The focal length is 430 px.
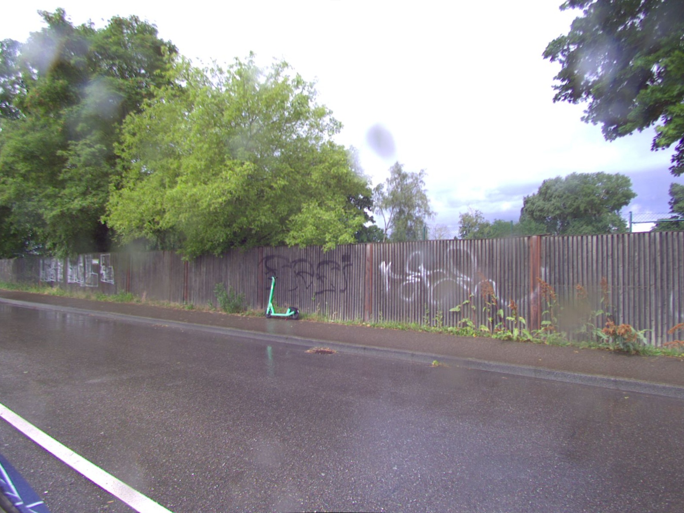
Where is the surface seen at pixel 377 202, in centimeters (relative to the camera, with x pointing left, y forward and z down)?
(-636, 7595, -938)

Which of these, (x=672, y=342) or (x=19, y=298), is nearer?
(x=672, y=342)

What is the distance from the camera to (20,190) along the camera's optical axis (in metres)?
16.0

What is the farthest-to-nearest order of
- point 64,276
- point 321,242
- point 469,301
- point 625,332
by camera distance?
point 64,276 → point 321,242 → point 469,301 → point 625,332

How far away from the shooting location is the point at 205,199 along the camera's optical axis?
10893mm

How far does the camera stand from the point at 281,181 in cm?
1261

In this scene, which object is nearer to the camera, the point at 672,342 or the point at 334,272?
the point at 672,342

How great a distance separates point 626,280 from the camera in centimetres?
774

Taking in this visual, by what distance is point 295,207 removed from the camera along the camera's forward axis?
13.1 m

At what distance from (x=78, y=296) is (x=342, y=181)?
13930 millimetres

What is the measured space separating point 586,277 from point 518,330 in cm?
156

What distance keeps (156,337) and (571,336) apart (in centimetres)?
1447

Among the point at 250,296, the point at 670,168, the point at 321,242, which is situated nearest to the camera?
the point at 321,242

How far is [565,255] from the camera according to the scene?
832cm

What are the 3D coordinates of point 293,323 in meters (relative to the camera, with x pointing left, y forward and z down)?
(1.29, 11.39, 1.75)

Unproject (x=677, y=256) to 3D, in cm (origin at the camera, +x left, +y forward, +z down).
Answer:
(-578, 740, -1)

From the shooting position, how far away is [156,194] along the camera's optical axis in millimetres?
13393

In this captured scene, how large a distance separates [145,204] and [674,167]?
16.8 m

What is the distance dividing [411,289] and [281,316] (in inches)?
145

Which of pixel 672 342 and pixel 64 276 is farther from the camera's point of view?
pixel 64 276

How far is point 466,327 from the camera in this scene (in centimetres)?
938

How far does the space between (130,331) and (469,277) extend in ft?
47.3

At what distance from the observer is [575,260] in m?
8.23
